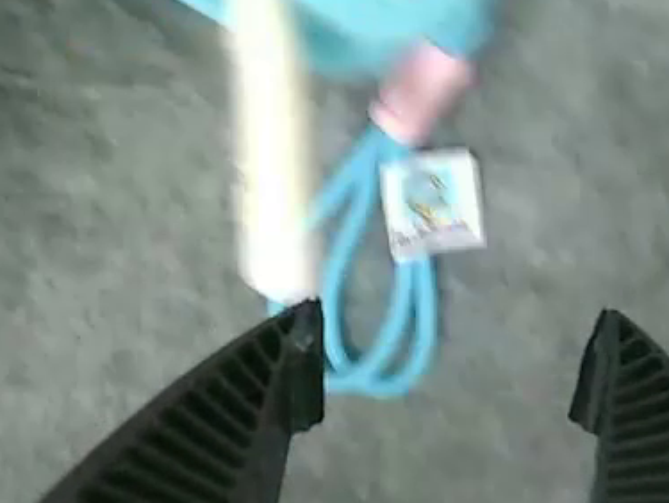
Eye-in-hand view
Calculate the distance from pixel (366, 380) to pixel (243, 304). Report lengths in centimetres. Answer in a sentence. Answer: The segment joining pixel (366, 380) and pixel (243, 304) has a length of 4.5 centimetres.
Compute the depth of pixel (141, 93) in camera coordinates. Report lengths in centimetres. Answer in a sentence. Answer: From the look of it, pixel (141, 93) is 23.2 centimetres from the camera.
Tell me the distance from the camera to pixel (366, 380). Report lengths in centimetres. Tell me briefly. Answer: The distance between the lens and pixel (366, 380) is 25.4 centimetres.
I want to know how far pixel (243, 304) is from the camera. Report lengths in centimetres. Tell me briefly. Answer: Pixel (243, 304) has a depth from the camera of 24.9 centimetres.
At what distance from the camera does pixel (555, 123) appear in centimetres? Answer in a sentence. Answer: Seen from the camera, pixel (555, 123) lies at a depth of 23.3 centimetres.
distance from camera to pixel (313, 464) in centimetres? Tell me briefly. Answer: In camera coordinates, pixel (313, 464) has a depth of 26.3 centimetres.
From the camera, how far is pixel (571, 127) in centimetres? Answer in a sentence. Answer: Relative to the camera, pixel (571, 127) sits at a depth of 23.3 centimetres.
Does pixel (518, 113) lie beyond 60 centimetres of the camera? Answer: No.
